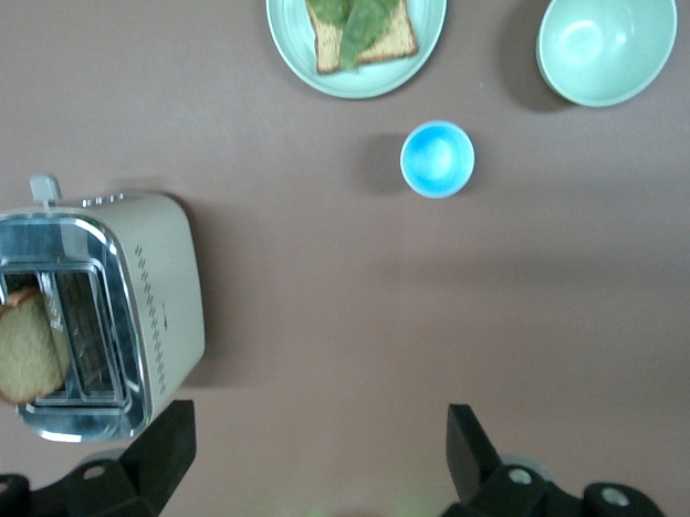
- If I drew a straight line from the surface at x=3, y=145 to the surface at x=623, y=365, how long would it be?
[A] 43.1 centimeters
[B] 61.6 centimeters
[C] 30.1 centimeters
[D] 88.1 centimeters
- [D] 88.1 centimeters
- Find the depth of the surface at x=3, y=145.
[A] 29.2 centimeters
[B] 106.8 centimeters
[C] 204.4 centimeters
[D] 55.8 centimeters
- [D] 55.8 centimeters
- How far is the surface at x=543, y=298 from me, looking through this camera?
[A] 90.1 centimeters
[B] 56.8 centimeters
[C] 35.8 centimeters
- [B] 56.8 centimeters
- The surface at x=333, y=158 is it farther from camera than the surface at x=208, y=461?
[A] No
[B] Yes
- [A] No
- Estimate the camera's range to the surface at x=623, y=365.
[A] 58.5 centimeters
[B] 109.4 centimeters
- [A] 58.5 centimeters
